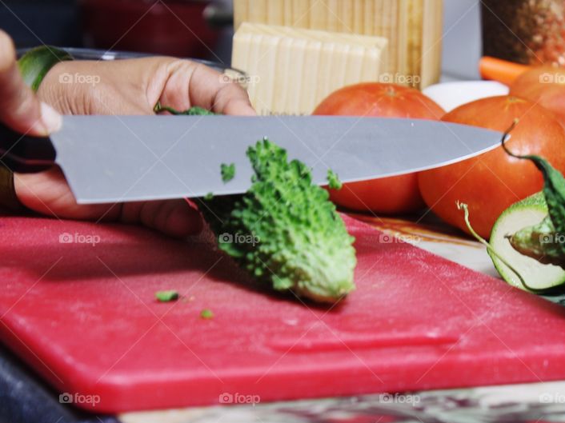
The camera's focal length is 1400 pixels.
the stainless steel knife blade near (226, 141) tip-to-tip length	7.4 inches
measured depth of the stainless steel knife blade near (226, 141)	23.6 inches
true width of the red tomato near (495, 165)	3.0 inches
